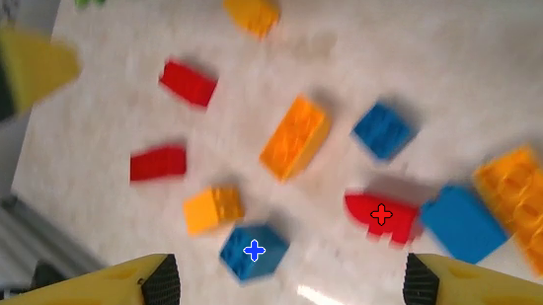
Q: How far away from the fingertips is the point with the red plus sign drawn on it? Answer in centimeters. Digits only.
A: 16.2
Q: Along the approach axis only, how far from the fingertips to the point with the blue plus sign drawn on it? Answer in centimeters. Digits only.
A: 14.9
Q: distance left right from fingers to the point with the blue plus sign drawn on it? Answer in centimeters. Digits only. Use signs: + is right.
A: -2.7
